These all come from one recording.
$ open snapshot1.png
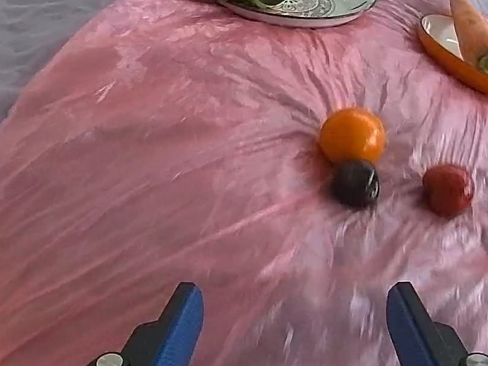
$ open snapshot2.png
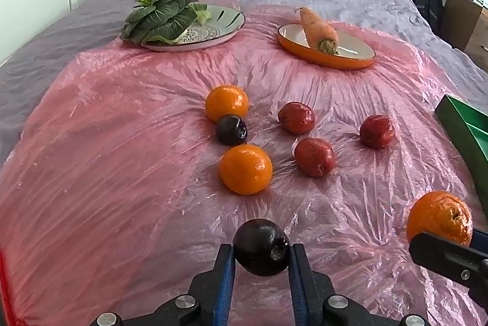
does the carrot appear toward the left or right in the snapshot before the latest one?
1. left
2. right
2
